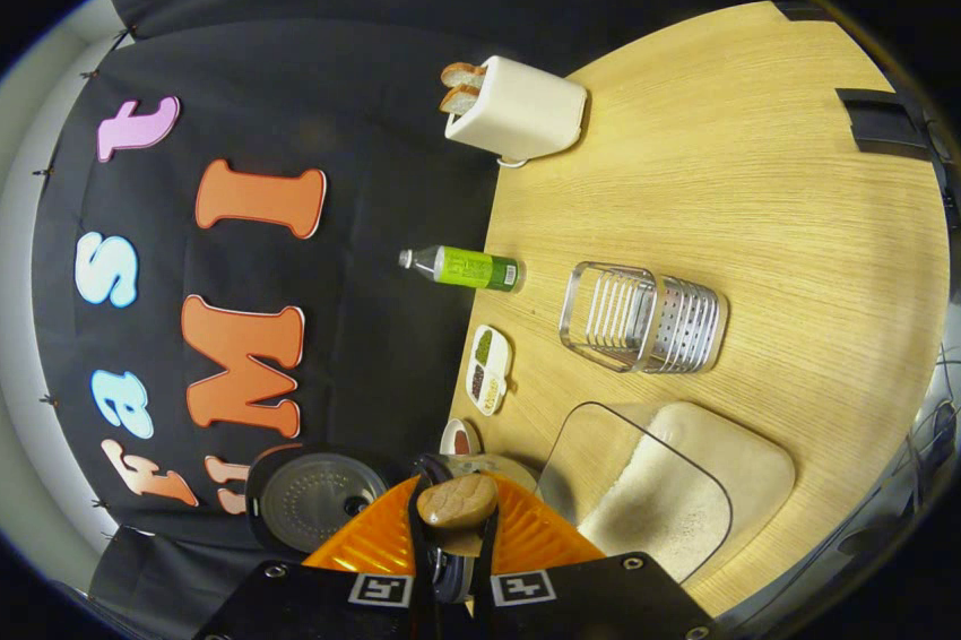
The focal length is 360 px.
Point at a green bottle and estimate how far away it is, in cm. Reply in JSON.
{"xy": [451, 265], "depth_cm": 55.8}
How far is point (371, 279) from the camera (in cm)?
78.9
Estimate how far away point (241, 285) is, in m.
0.72
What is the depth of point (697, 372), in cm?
23.7
